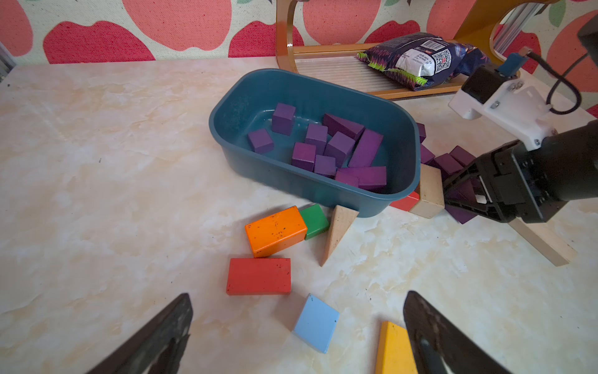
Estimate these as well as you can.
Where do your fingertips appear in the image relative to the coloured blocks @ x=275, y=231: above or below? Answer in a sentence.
In the image, the fingertips are below the coloured blocks @ x=275, y=231.
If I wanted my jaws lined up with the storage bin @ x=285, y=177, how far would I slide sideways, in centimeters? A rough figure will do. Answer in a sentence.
The left/right gap between the gripper fingers and the storage bin @ x=285, y=177 measures 1 cm left.
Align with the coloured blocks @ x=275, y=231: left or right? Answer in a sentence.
To grasp the coloured blocks @ x=275, y=231, the jaws have to slide left.
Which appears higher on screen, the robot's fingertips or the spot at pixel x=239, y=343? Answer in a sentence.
In the picture, the robot's fingertips appear higher than the spot at pixel x=239, y=343.
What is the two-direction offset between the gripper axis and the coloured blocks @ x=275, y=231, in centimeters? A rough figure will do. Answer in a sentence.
To center the coloured blocks @ x=275, y=231 on the tool axis, the gripper moves 2 cm left and 5 cm down.
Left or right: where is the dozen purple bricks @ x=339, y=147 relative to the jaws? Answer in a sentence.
The dozen purple bricks @ x=339, y=147 is positioned to the gripper's right.
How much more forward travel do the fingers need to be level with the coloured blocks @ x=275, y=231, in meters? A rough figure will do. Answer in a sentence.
Along where the gripper points, the separation between its tips and the coloured blocks @ x=275, y=231 is 0.11 m.
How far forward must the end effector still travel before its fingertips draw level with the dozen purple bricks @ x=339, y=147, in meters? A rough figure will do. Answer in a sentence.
The dozen purple bricks @ x=339, y=147 lies ahead of the gripper tips, along the gripper axis, by 0.21 m.
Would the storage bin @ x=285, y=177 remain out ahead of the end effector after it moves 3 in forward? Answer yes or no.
yes
